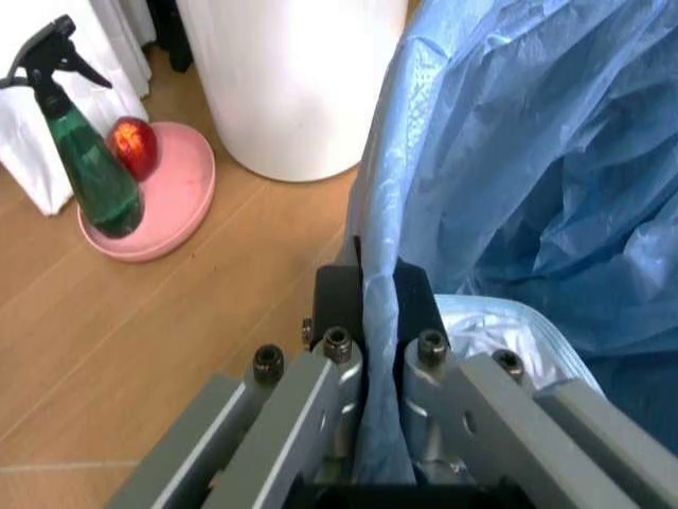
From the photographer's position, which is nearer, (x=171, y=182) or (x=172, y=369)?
(x=172, y=369)

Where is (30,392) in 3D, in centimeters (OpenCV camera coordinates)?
(-41.9, 14.0, 46.6)

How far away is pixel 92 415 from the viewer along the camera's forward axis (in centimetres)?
45.1

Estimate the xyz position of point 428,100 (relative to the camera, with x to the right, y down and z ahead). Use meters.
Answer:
(0.031, -0.039, 0.116)

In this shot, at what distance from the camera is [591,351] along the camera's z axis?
0.231 meters

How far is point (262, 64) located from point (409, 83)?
404mm

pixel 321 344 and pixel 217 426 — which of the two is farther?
pixel 321 344

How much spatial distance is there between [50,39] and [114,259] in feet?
0.798

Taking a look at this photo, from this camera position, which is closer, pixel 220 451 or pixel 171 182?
pixel 220 451

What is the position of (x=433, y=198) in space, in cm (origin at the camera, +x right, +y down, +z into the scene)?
(5.7, -2.5, 20.4)

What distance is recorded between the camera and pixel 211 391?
0.082m

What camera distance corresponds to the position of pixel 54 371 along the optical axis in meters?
0.475

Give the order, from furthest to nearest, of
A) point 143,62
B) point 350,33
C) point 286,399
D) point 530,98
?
point 143,62 → point 350,33 → point 530,98 → point 286,399

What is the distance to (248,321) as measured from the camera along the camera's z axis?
49.5 cm

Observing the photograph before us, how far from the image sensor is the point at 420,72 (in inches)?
4.43

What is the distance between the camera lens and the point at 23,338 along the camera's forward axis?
497mm

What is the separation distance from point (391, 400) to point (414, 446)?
0.040ft

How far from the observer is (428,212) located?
0.208 meters

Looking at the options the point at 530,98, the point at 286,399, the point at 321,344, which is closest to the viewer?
the point at 286,399

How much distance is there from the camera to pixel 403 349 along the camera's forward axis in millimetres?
96

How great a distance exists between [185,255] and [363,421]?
0.513 meters

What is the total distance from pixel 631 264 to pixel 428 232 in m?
0.113

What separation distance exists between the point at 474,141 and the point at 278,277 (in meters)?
0.386
